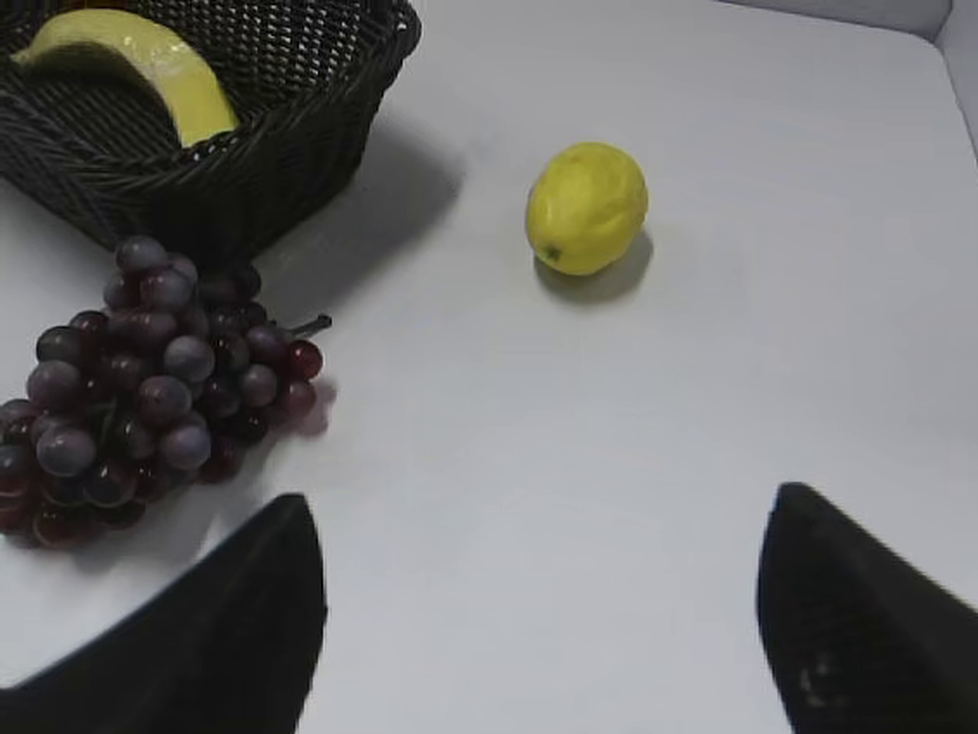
Report the distance the basket at (330, 107) lies ahead of the fingertips along the gripper's heading. No need to be exact. Answer in a sentence. Answer: Only counting the approach direction, the basket at (330, 107) is forward of the fingertip plane by 30 cm.
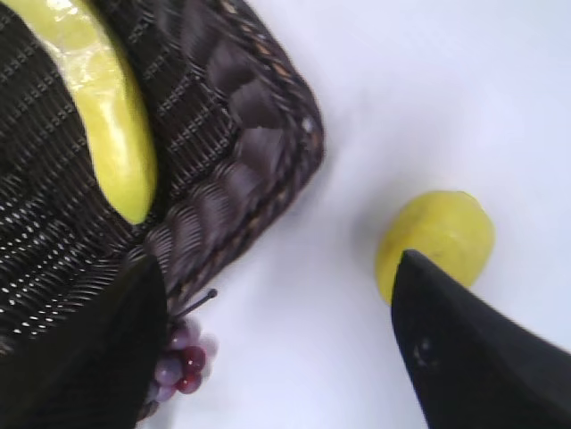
Report the distance the basket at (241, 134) lies ahead of the fingertips along the gripper's heading. No need to be exact. Answer in a sentence. Answer: Only counting the approach direction, the basket is forward of the fingertip plane by 15 cm.
